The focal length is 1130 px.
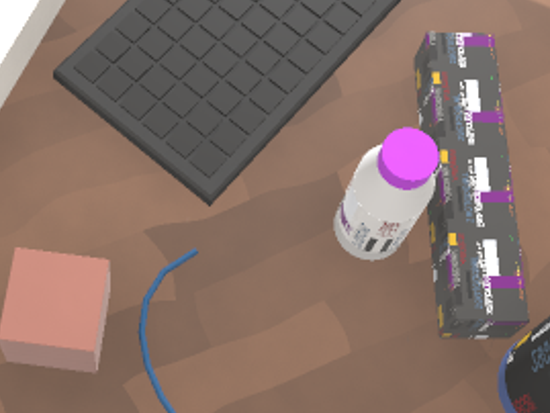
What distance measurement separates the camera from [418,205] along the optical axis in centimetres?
61.6

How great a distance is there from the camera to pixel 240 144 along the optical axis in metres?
0.69

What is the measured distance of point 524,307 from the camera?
0.65 metres

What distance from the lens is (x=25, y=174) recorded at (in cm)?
68.3

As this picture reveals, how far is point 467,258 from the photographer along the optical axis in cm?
65.6
